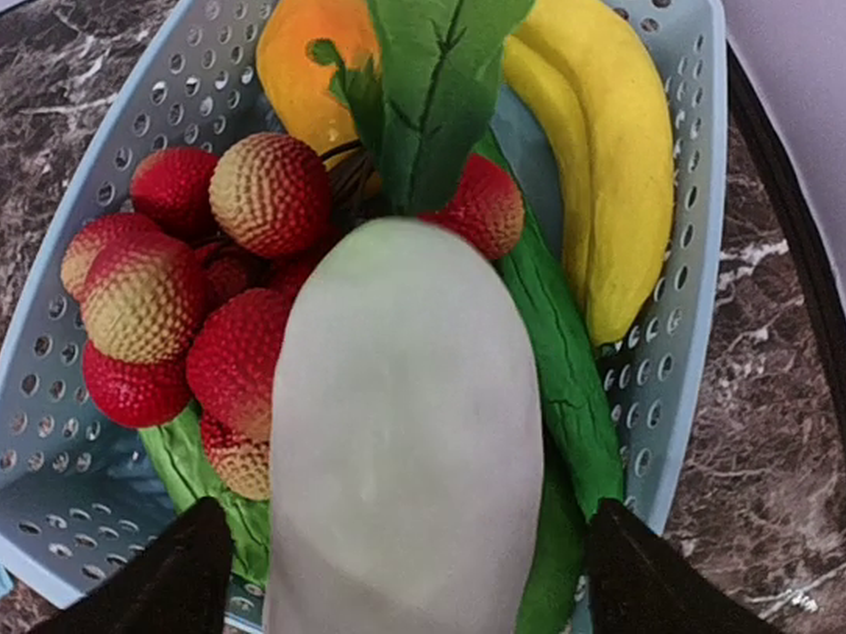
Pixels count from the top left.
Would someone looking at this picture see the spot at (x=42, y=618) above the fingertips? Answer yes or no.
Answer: No.
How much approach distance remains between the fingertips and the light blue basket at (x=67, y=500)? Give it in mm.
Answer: 47 mm.
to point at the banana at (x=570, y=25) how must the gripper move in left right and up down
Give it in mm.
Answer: Right: 63 mm; up: 88 mm.
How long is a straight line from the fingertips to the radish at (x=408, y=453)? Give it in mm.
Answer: 21 mm.
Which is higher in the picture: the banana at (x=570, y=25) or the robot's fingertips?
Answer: The banana at (x=570, y=25).
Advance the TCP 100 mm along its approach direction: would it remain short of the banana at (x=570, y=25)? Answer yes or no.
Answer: Yes.
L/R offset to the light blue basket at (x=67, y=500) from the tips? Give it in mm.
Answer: Left: 135 mm.
